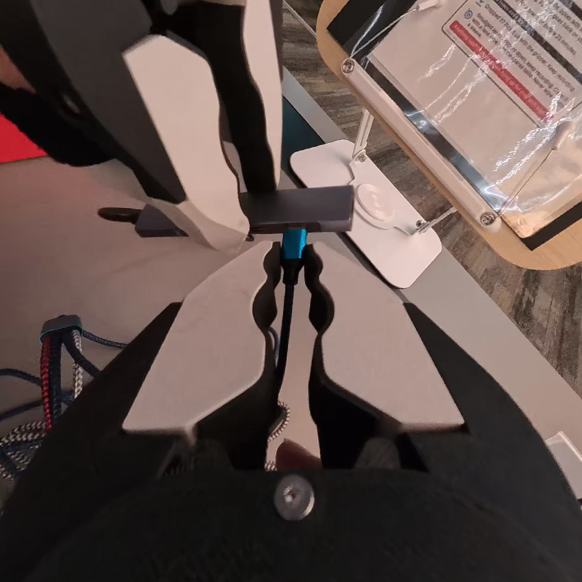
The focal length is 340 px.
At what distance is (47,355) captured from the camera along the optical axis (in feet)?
0.497

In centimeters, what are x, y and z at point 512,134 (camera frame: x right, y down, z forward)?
(18.8, -13.4, 27.1)

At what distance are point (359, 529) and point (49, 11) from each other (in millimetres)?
97

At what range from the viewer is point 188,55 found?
83mm

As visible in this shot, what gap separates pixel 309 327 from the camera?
320 millimetres

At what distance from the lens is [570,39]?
23.9cm

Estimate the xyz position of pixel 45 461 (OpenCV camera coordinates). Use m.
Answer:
(-0.042, 0.029, 0.062)

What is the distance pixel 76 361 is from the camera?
16.5 cm

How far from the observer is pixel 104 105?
0.069 meters

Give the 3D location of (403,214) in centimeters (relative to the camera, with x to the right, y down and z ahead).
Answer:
(16.6, -11.4, 48.0)

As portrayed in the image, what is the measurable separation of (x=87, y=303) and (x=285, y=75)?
47.4 cm

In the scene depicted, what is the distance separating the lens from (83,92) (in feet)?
0.212

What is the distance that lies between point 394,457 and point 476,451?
1.5 centimetres

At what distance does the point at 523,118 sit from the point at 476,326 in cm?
26.7

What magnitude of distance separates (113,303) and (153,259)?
0.048 m

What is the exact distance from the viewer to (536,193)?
275mm

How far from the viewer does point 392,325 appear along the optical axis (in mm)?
88

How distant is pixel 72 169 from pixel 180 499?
1.020 feet
